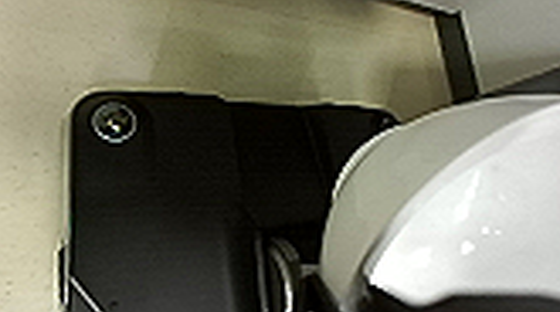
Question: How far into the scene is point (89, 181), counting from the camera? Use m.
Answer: Roughly 0.406 m

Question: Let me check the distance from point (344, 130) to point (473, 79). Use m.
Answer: Roughly 0.812 m

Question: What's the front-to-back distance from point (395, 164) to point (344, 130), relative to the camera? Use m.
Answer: Roughly 0.478 m

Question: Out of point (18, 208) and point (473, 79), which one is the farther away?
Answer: Point (473, 79)

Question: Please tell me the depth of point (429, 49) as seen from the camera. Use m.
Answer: Roughly 1.249 m

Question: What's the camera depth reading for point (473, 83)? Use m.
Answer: Roughly 1.135 m

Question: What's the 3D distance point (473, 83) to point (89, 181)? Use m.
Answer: Roughly 1.246 m

